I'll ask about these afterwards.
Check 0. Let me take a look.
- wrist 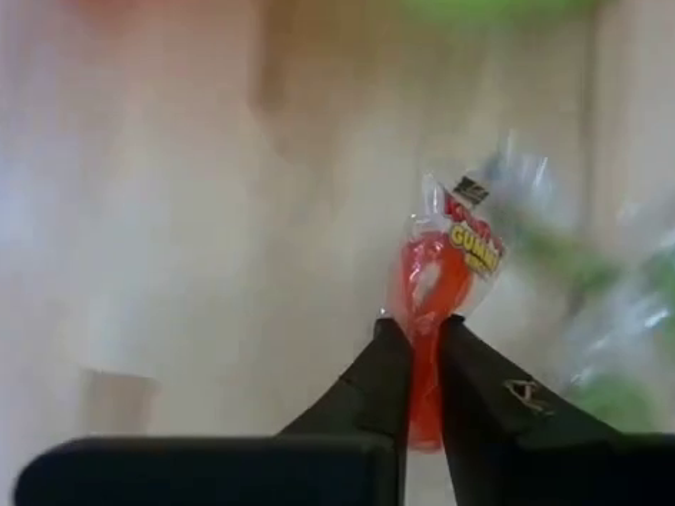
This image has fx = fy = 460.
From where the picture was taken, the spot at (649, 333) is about 14.4 centimetres away.
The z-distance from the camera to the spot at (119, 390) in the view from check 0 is 16.6 centimetres.
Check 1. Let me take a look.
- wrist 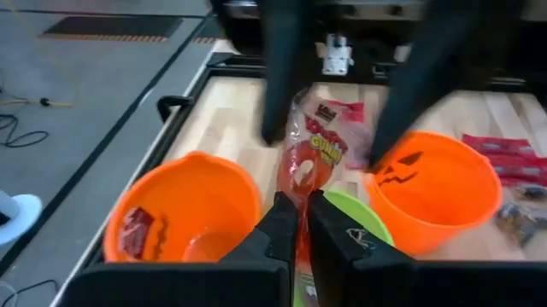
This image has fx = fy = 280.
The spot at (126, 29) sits 293.1 centimetres from the camera.
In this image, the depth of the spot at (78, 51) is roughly 267.9 centimetres.
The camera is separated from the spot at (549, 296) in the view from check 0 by 15.0 centimetres.
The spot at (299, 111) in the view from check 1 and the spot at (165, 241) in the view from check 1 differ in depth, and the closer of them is the spot at (299, 111) in the view from check 1.
